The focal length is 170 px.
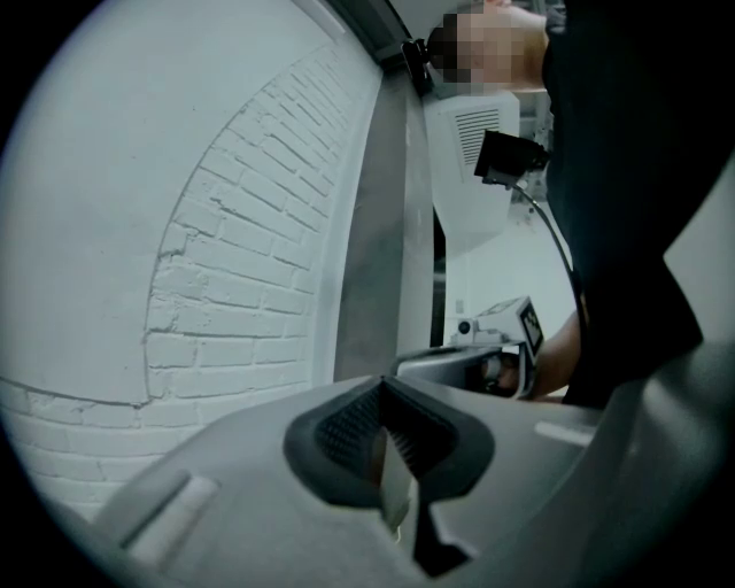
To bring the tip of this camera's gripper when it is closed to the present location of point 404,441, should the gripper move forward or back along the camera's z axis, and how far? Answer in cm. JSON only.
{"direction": "back", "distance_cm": 2.6}

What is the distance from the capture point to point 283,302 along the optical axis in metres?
0.407

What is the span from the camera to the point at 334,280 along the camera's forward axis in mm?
542

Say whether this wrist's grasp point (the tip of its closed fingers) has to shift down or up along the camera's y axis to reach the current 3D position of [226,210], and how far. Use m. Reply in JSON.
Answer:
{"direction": "up", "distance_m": 0.227}

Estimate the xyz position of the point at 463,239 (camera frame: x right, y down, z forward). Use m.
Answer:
(1.618, -0.964, 2.819)

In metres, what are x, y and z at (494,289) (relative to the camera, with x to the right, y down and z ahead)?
(1.939, -0.055, 2.438)

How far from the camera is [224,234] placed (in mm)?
282

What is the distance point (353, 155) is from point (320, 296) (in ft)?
2.025

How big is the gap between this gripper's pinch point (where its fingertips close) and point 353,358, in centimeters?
40.6

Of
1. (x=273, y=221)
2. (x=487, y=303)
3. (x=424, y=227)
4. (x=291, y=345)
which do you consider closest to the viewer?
(x=273, y=221)

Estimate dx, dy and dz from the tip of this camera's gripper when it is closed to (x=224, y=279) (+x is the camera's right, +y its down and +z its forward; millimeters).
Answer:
(-307, -81, 178)

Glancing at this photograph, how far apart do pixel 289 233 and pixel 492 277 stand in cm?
298.4

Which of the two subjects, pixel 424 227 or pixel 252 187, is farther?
pixel 424 227

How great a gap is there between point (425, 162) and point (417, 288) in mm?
718

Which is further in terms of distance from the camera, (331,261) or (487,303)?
(487,303)

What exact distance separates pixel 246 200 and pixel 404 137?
644mm

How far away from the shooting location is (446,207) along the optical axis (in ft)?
6.699

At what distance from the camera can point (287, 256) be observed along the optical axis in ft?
1.365

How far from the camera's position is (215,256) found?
0.270 meters

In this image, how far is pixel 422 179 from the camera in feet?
2.236

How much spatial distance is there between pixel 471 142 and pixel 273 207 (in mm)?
1715

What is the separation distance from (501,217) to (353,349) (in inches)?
108.11

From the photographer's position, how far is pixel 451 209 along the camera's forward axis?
2.069 m

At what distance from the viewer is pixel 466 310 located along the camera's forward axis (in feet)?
8.635

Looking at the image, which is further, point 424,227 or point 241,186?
point 424,227

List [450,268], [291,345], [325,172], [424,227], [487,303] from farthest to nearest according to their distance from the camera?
[450,268] > [487,303] > [424,227] > [325,172] > [291,345]

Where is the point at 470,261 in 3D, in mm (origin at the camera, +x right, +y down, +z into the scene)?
(1670, -551, 2719)
